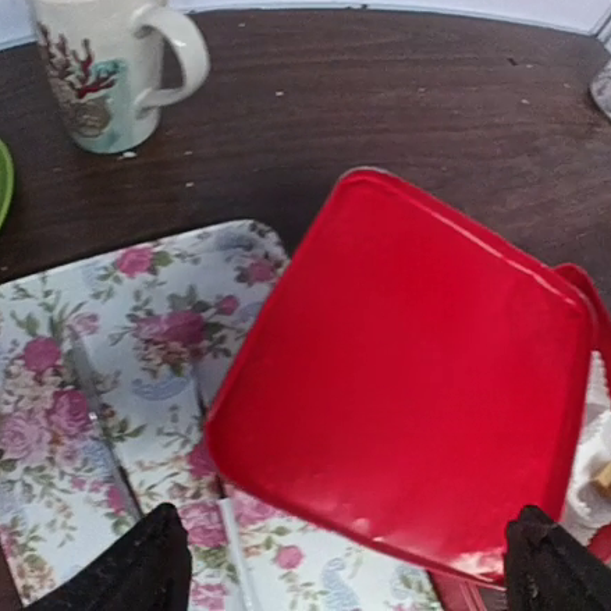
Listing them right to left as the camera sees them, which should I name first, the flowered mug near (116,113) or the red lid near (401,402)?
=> the red lid
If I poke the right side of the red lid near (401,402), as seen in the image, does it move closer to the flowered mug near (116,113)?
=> yes
